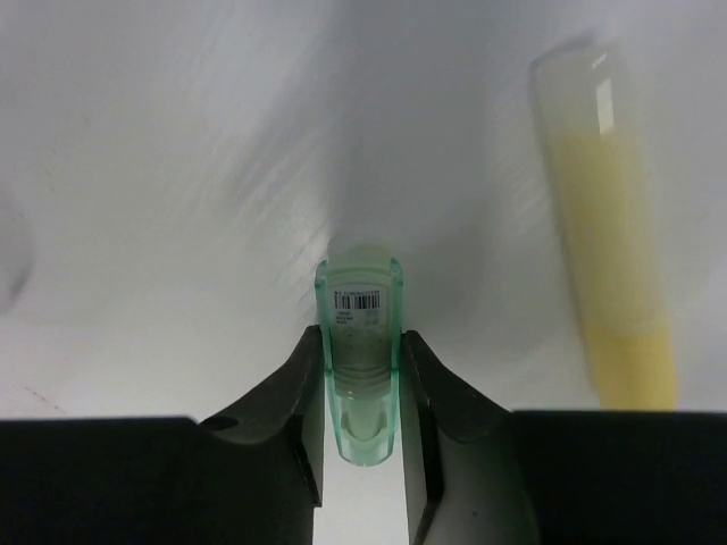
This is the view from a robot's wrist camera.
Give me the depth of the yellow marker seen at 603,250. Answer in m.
0.13 m.
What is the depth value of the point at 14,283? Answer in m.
0.15 m.
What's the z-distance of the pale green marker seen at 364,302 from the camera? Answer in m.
0.13 m.
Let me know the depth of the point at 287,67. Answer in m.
0.12 m.
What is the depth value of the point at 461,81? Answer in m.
0.12 m.
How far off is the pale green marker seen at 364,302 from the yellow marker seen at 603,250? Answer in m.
0.07 m.
